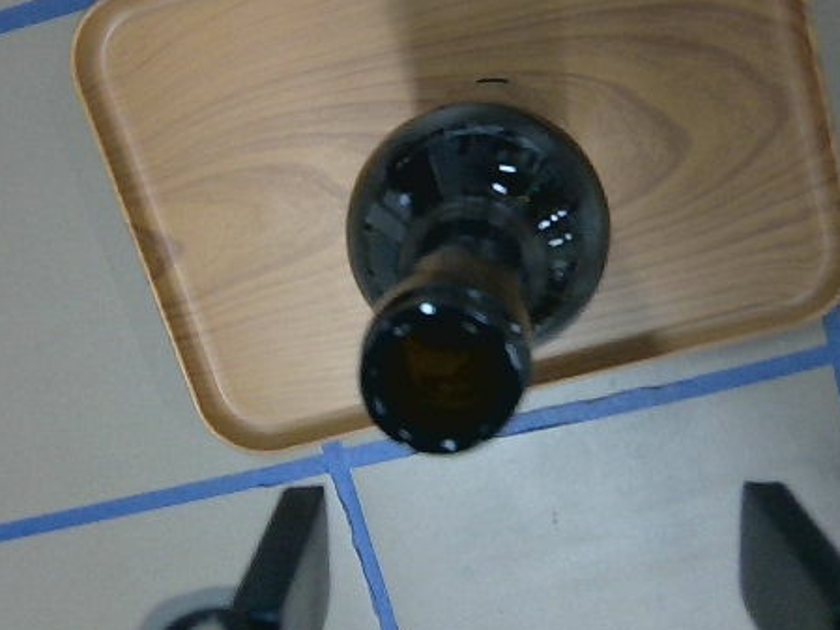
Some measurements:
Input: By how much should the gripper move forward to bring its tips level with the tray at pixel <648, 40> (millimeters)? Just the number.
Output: 221
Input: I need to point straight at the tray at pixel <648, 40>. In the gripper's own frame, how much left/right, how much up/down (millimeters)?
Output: right: 66; up: 108
